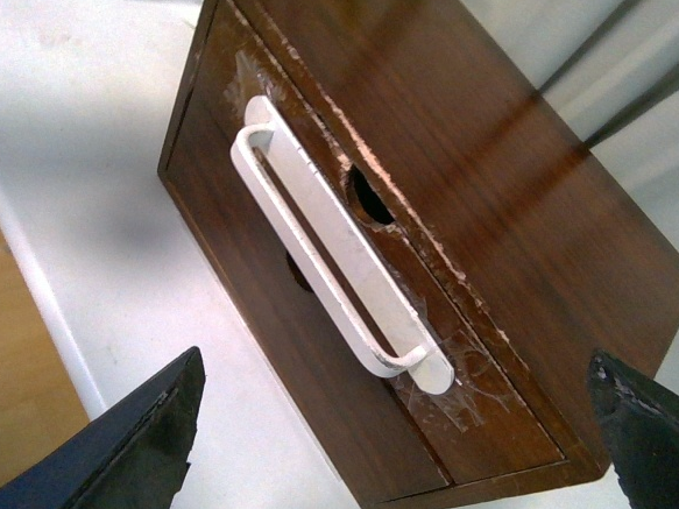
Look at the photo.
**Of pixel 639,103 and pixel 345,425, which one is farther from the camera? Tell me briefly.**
Pixel 639,103 is the more distant one.

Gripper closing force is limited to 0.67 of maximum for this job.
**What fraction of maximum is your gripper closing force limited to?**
0.67 of maximum

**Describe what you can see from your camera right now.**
A dark brown wooden box-like object with a white handle on its front sits at an angle on a white surface. There are dark round holes near the handle, and clear tape appears to be stuck around its ends. Two dark gripper fingers show at the lower left and right edges of the view.

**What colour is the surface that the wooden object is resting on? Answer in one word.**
White

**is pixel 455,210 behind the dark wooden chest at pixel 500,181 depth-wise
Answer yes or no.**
No

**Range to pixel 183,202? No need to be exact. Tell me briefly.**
Depth: 421 millimeters.

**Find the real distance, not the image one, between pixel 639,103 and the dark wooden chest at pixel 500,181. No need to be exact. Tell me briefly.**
I'd say 231 millimeters.

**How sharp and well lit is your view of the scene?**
Fairly bright, slightly soft focus

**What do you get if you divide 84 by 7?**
Dividing 84 by 7 gives 12.

